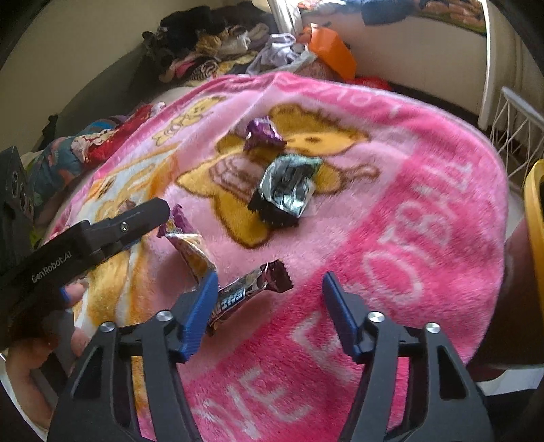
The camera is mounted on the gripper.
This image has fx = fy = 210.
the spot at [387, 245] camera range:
13 centimeters
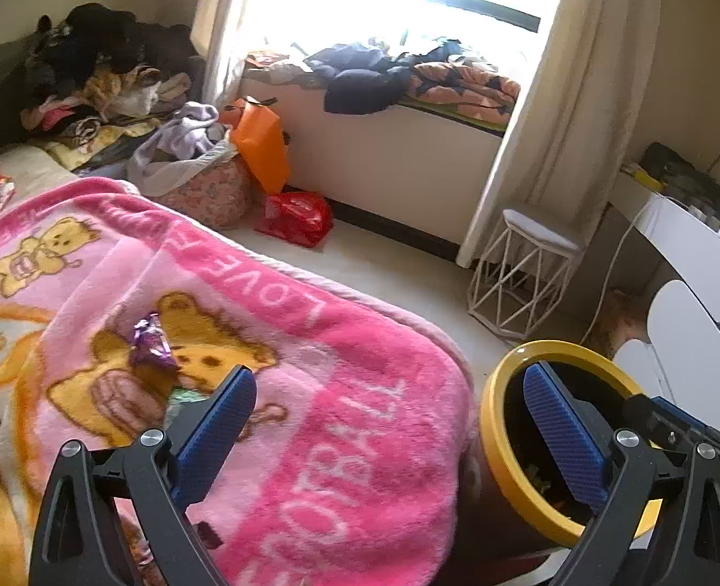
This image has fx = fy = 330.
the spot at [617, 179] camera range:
97 centimeters
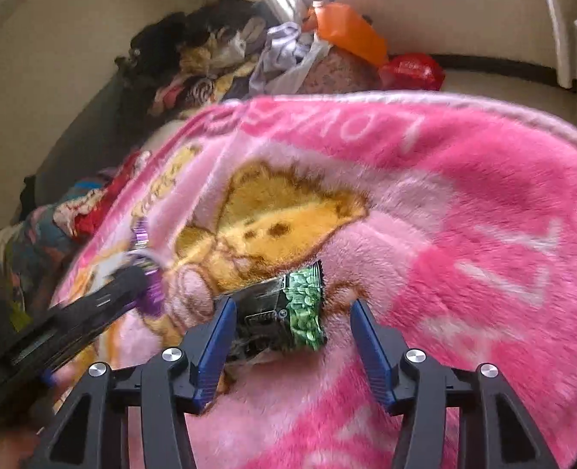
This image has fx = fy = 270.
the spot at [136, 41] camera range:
112 centimeters
